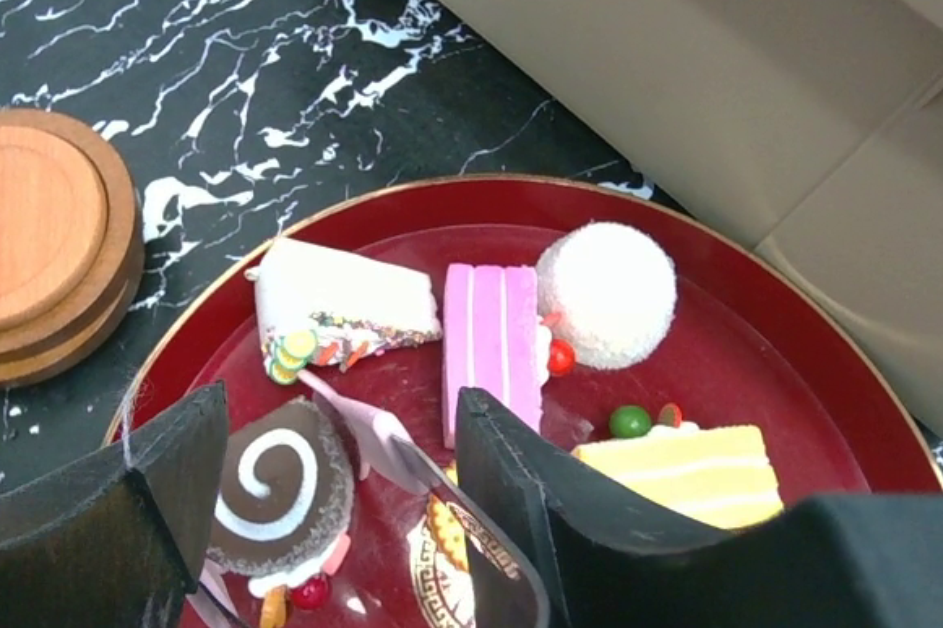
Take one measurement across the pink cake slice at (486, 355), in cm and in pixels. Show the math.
True span ≈ 3.3 cm
Opposite edges: (445, 355), (538, 355)
Span in pixels = 538 - 445 = 93 px
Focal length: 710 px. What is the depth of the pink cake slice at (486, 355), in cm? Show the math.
Depth = focal length * true span / span in pixels = 710 * 3.3 / 93 = 25.2 cm
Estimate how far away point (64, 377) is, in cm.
28.9
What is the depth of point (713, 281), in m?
0.284
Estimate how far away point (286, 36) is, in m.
0.350
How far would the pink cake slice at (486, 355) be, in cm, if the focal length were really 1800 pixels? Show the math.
Depth = focal length * true span / span in pixels = 1800 * 3.3 / 93 = 63.9 cm
